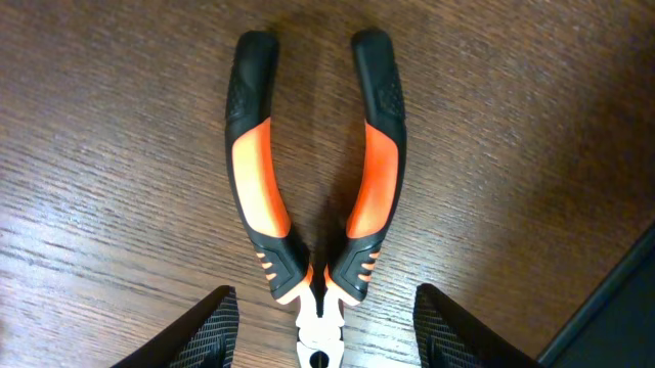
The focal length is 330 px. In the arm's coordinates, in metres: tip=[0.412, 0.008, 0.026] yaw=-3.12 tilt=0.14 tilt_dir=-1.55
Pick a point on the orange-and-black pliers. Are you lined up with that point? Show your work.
Orange-and-black pliers: at (282, 254)
Spot straight below the gripper: (325, 259)
Gap right in the picture ≈ -0.015 m
Gap up in the picture ≈ 0.006 m
Picture right, in the arm's axes = (cos(yaw), sin(yaw)) = (cos(-3.12), sin(-3.12)) = (-1.000, -0.022)
Picture up, in the arm's axes = (-sin(yaw), cos(yaw)) = (0.022, -1.000)
Move = gap right · picture right + gap up · picture up = -0.015 · (-1.000, -0.022) + 0.006 · (0.022, -1.000) = (0.015, -0.006) m
Goal = tip + move = (0.412, 0.008) + (0.015, -0.006) = (0.427, 0.002) m
Distance to move = √(0.015² + (-0.006)²) = 0.016 m
Lined up (within 0.02 m)? 0.016 < 0.02, so yes
